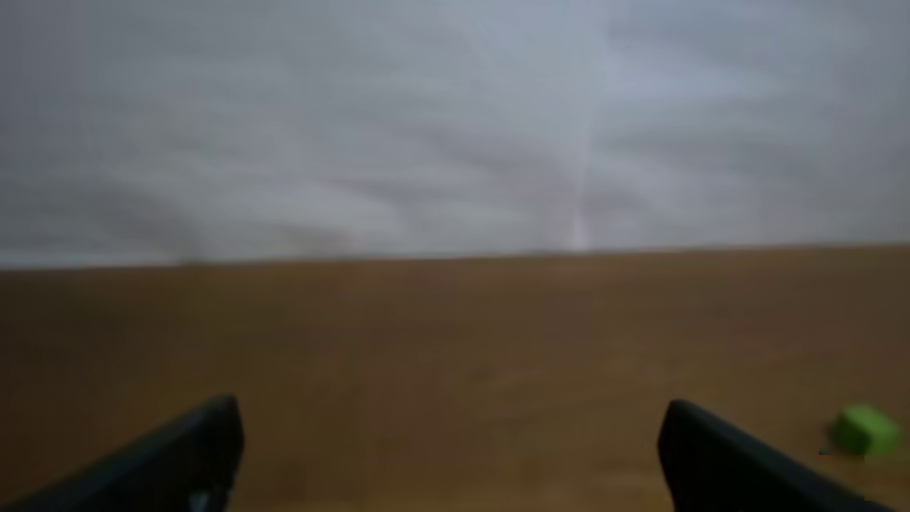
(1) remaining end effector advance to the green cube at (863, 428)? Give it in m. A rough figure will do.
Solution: 0.20 meters or so.
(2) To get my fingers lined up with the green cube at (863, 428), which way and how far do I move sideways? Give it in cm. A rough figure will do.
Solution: I'd say 31 centimeters to the right.
